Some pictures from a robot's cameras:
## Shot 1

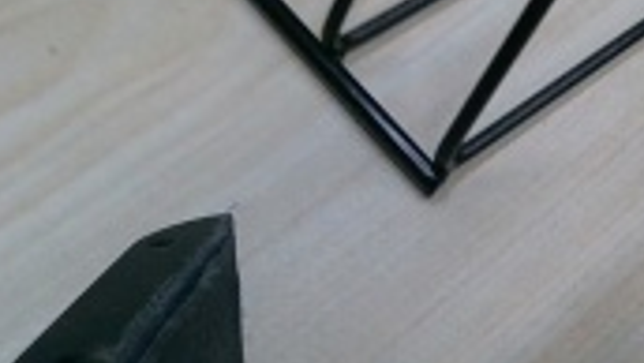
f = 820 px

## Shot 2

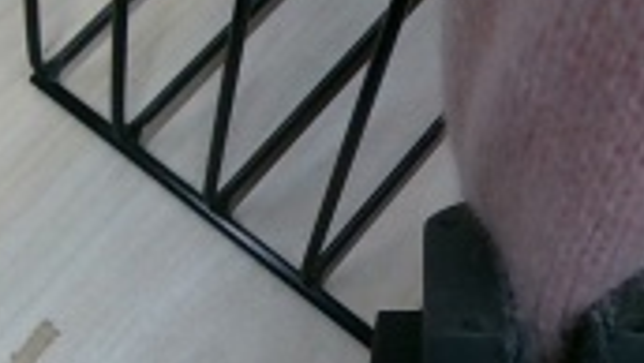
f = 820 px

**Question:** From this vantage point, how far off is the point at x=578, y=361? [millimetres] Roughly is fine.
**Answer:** 85

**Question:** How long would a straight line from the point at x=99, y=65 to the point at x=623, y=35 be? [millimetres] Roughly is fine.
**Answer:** 196

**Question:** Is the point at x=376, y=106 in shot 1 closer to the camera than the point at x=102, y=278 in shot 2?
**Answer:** Yep

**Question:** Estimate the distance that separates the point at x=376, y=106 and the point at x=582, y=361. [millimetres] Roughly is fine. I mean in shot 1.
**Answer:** 60

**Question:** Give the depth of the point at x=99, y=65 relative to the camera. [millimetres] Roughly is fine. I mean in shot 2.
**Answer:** 244

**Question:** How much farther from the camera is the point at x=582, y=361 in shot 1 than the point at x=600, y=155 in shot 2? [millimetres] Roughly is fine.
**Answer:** 59

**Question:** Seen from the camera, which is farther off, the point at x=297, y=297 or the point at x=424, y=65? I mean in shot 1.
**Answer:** point at x=424, y=65

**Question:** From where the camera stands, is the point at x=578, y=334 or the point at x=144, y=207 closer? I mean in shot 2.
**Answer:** point at x=578, y=334

